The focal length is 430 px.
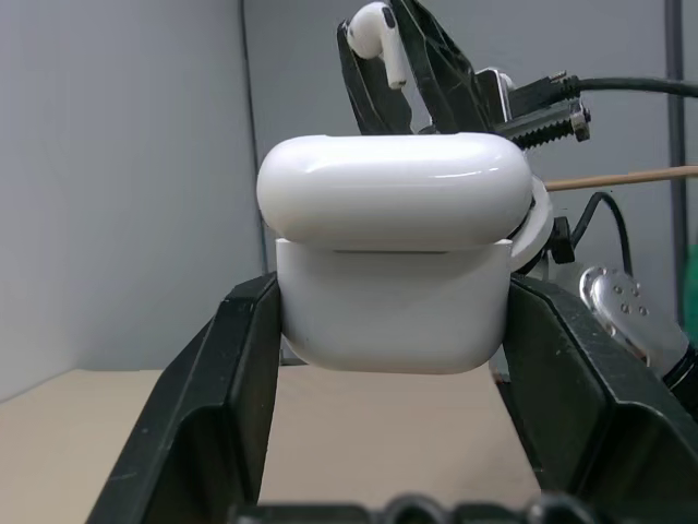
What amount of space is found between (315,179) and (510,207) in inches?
1.33

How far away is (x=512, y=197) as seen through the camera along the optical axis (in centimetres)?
7.3

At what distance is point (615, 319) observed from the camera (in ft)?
0.756

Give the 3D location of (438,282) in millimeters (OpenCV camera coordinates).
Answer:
(18, 4, 85)

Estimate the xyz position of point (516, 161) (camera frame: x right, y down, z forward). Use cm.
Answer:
(2.9, -1.8, 7.4)

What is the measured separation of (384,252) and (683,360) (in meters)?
0.243

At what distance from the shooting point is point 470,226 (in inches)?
2.89

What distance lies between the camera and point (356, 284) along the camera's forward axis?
88 mm

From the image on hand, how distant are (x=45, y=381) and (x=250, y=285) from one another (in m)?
0.850

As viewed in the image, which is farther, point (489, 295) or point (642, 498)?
point (489, 295)

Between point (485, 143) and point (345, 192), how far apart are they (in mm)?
26

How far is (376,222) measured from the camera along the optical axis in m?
0.074

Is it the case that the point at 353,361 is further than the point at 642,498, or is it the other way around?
the point at 353,361

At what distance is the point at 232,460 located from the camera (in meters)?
0.065

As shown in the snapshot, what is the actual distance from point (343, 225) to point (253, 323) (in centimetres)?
2.3

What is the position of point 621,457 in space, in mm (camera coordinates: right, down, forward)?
(40, 28, 62)

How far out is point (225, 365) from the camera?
2.53 inches

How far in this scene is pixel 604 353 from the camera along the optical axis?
2.54 inches

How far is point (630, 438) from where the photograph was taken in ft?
0.198

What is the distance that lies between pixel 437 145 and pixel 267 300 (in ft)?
0.143
